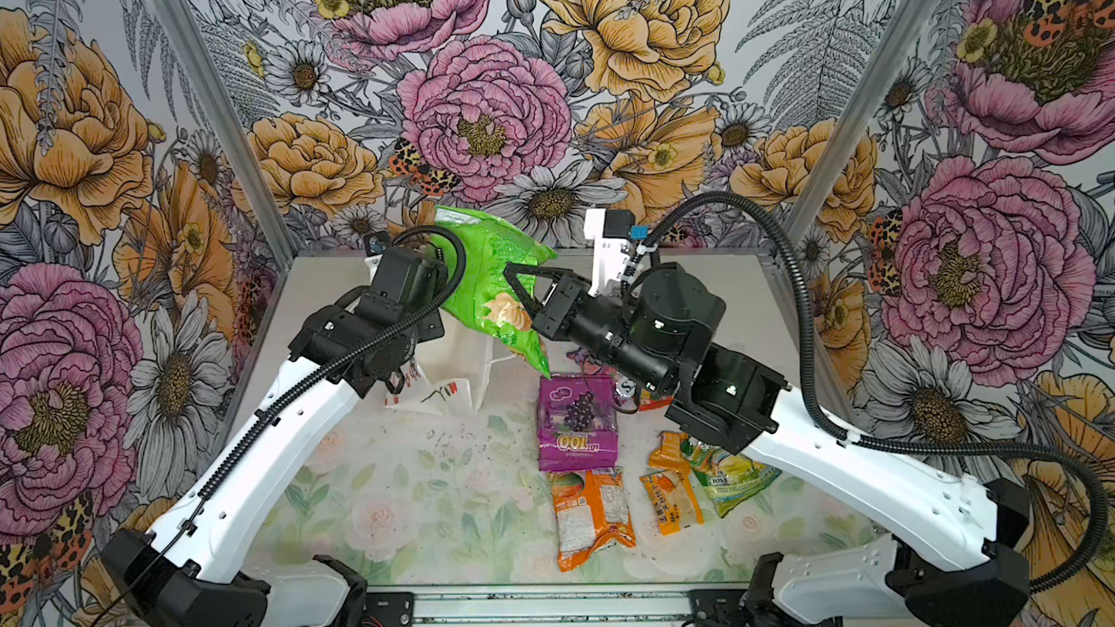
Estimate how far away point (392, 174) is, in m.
1.100
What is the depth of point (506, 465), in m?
0.905
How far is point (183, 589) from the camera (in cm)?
37.3
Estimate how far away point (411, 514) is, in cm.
85.3
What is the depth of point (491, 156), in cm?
107.0
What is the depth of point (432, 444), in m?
0.925
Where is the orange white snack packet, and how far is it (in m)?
(593, 511), 0.812 m
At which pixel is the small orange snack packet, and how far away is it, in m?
(670, 491), 0.864 m
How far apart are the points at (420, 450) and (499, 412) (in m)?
0.156
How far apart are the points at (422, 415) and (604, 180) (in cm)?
61.9
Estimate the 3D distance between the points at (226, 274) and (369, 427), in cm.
41.8
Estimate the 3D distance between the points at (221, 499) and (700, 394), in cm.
40.5
